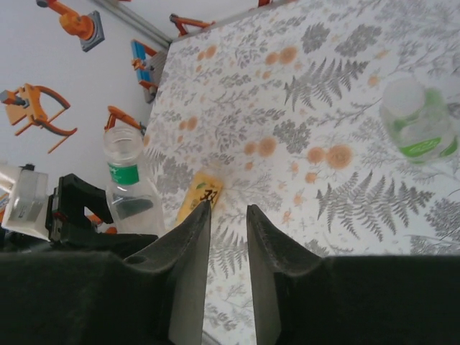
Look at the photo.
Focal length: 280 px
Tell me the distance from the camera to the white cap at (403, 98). 0.258 metres
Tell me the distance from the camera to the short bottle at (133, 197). 0.337 metres
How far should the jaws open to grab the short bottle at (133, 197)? 0.056 metres
